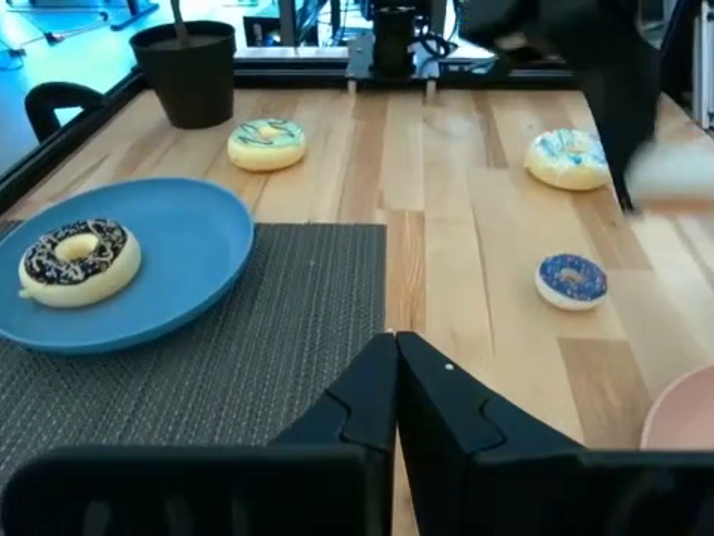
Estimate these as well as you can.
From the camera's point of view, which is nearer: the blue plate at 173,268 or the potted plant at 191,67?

The blue plate

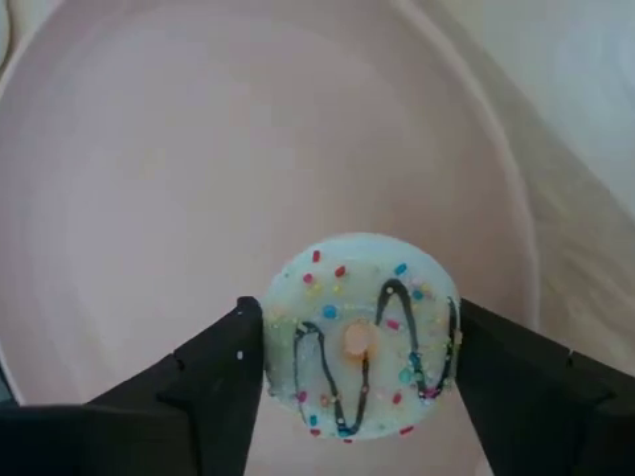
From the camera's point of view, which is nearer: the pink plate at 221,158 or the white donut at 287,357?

The white donut

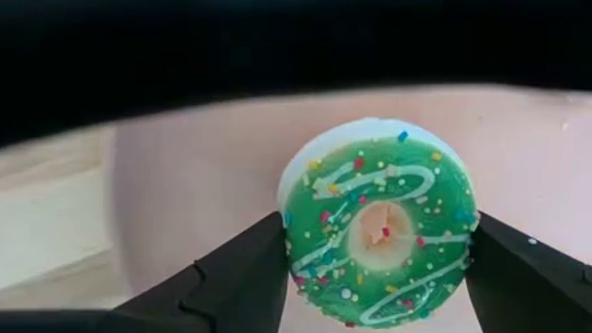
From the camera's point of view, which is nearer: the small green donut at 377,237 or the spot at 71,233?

The small green donut at 377,237

